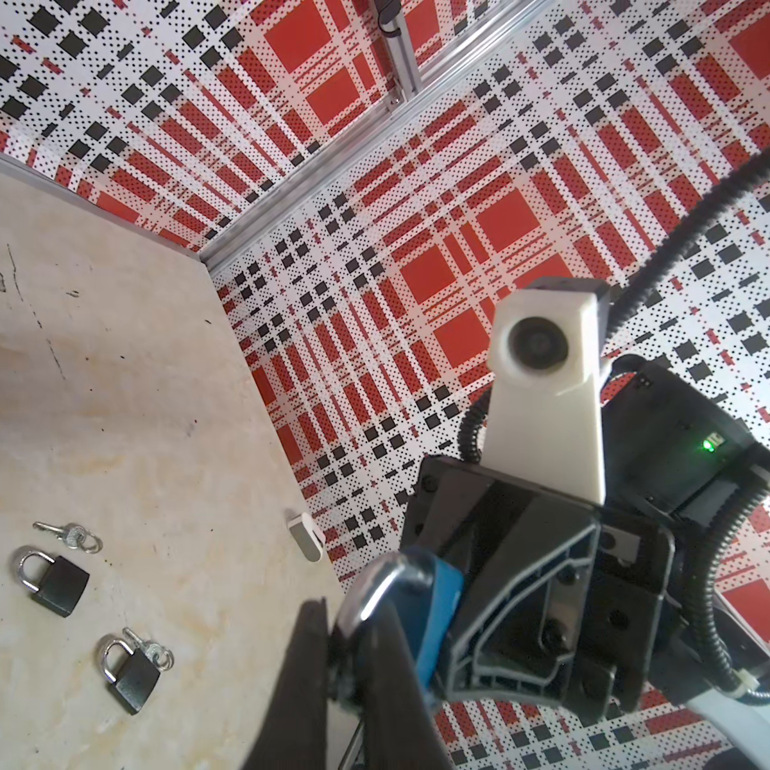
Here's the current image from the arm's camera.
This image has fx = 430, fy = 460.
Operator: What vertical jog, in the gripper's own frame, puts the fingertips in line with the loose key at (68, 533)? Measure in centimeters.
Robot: down 17.3
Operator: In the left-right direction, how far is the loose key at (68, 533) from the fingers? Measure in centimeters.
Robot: left 22.2
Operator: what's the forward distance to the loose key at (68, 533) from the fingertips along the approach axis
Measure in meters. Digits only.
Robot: 0.204
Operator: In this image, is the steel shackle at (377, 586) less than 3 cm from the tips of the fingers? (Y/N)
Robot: Y
